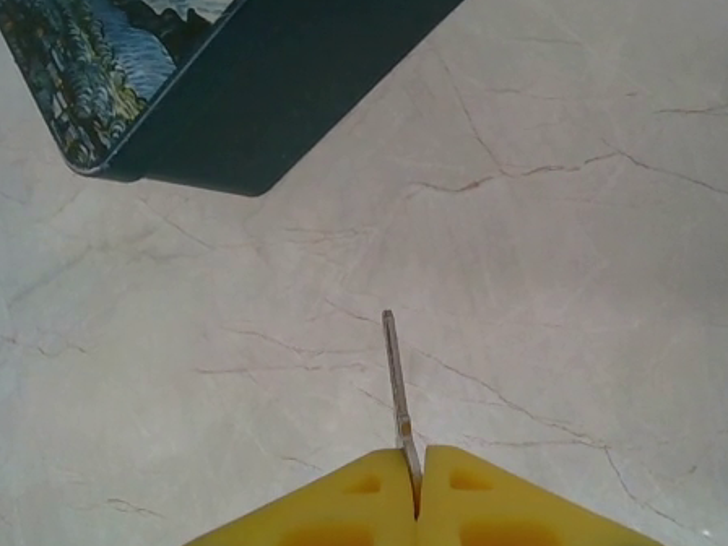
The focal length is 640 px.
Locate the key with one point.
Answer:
(397, 389)

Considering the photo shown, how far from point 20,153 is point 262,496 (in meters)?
0.211

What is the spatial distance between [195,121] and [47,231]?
0.165m

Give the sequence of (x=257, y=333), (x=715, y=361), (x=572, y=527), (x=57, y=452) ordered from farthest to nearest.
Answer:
(x=57, y=452) > (x=257, y=333) > (x=715, y=361) > (x=572, y=527)

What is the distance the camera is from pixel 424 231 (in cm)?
21.3

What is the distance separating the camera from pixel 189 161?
0.200 meters

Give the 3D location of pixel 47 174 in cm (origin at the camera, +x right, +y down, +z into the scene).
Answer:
(-15.1, -4.7, 31.4)

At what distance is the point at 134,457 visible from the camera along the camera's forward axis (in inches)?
11.04

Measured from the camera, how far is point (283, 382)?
242mm

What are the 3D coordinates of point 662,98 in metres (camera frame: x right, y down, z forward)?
(0.086, -0.050, 0.176)

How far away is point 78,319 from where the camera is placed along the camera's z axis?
11.80 inches

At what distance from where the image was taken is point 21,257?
0.322m

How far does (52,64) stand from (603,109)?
0.166 metres

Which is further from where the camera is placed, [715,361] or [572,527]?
[715,361]

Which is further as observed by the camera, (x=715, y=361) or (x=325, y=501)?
(x=715, y=361)

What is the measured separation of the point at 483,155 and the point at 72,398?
219 millimetres

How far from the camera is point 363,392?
0.737ft

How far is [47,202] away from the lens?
12.33 inches
